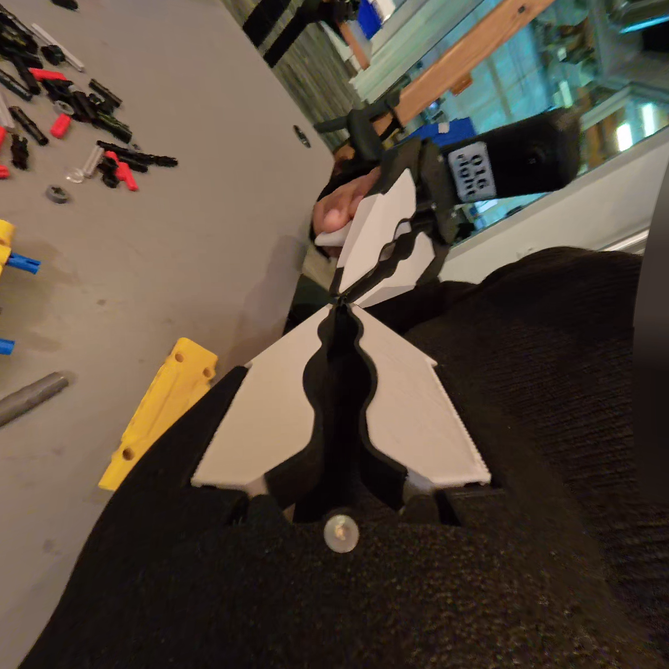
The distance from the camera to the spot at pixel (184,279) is 18.6 centimeters.
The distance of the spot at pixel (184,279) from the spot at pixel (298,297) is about 14.6 centimeters.
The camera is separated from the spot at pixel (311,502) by 19.2 centimeters.
